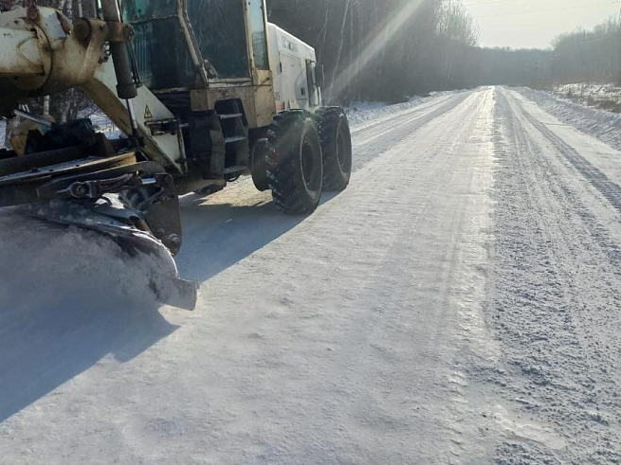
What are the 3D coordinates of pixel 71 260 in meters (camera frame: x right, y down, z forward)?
(-1.57, 0.19, 3.12)

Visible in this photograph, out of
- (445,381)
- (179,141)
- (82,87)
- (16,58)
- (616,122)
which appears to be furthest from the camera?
(616,122)

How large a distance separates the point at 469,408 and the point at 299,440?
774 mm

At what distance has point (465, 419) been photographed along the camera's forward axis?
2.09 m

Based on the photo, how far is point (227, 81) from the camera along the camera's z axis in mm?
5043

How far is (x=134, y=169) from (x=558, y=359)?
9.17ft

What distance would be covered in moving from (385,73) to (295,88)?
1314 inches

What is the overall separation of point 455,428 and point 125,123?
321 centimetres

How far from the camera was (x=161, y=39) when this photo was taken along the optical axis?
4825mm

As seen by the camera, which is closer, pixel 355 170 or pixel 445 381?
pixel 445 381

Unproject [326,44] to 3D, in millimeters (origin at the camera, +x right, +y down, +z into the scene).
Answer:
(939, -11180, 28690)

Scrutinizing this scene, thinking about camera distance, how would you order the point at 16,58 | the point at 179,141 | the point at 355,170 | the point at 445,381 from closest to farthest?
the point at 445,381 < the point at 16,58 < the point at 179,141 < the point at 355,170

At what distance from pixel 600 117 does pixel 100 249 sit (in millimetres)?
16174

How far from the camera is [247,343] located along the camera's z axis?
2677 millimetres

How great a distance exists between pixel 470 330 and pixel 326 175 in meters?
3.98

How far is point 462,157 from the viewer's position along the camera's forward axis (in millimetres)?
8811

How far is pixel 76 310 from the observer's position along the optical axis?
297 centimetres

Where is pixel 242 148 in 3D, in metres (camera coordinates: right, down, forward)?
(-0.73, -0.90, 5.14)

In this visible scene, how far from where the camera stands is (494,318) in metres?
2.93

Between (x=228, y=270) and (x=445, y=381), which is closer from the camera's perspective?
(x=445, y=381)

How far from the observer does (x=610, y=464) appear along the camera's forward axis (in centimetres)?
186

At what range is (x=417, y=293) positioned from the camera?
130 inches

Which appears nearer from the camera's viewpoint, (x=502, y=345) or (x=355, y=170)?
(x=502, y=345)
